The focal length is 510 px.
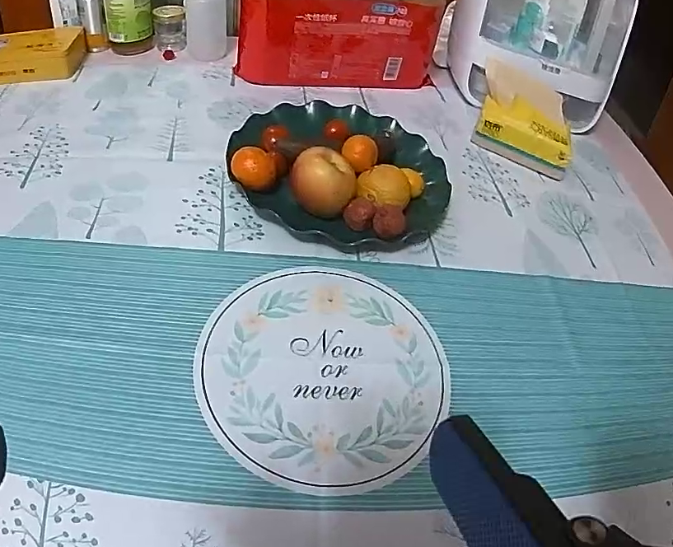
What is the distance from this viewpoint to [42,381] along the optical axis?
12.95 inches

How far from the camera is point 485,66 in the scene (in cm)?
63.6

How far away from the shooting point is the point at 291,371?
38.1 cm

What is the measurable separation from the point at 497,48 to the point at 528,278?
340mm

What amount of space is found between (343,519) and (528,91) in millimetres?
575

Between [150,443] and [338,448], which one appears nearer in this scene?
[150,443]

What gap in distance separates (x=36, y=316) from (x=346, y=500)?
0.286 metres

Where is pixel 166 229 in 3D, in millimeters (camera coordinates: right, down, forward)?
(-158, -42, 455)

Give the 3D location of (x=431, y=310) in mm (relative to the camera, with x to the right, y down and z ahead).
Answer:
(86, 32, 449)

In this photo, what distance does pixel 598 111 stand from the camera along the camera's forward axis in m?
0.705

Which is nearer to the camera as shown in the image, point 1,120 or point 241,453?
point 241,453

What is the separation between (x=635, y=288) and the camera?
52.6 cm

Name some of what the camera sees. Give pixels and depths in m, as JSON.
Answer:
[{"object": "yellow fruit", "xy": [382, 184], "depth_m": 0.480}, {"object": "patterned cloth", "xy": [49, 343], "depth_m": 0.351}, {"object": "yellow tin", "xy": [23, 55], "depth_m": 0.584}, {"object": "white storage box", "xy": [544, 21], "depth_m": 0.657}, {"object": "dark green scalloped plate", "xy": [431, 204], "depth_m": 0.520}, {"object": "apple", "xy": [321, 182], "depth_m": 0.456}]

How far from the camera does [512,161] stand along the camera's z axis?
0.644m

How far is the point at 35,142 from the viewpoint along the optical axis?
516 millimetres

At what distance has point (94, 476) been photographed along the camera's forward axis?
0.962 ft

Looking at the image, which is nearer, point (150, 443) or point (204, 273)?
point (150, 443)

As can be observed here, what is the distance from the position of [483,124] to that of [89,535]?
0.619 metres
